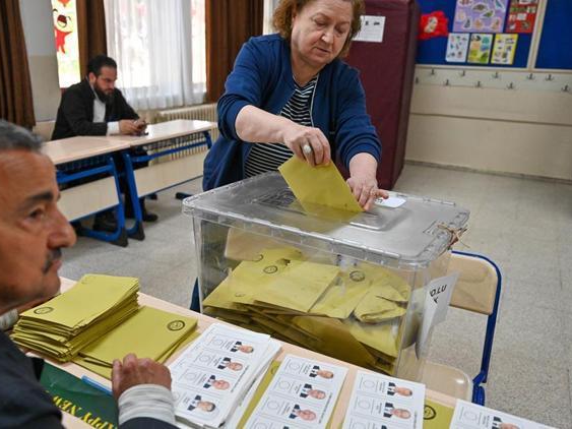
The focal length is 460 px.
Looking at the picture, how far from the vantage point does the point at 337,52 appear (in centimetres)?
120

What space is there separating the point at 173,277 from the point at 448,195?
9.67 ft

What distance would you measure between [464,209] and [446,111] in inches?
190

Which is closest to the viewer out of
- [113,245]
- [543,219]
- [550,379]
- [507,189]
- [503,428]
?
[503,428]

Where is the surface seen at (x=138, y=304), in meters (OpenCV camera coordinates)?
(-0.33, 0.20, 1.00)

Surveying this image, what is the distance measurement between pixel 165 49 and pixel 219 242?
12.9 ft

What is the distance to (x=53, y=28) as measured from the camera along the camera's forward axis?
11.6 feet

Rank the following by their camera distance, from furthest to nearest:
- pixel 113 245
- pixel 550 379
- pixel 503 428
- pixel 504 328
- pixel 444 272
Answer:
pixel 113 245, pixel 504 328, pixel 550 379, pixel 444 272, pixel 503 428

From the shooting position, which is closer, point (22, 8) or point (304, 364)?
point (304, 364)

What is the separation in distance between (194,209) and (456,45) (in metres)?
5.14

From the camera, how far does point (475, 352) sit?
2.13 meters

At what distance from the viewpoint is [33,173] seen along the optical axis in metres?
0.48

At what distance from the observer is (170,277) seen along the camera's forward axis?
2.71m

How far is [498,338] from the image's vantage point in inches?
88.3

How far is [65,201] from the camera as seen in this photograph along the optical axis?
2700mm

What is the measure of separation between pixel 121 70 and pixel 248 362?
3914 mm

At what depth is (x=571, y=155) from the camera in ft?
16.8

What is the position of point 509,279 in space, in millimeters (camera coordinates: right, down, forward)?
(1346, 390, 2849)

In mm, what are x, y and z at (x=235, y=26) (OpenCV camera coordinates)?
(-584, -2138, 5189)

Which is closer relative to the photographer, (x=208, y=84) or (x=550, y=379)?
(x=550, y=379)

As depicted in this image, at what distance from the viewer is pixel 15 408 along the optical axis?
1.42ft

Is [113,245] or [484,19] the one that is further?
[484,19]

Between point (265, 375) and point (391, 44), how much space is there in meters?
3.89
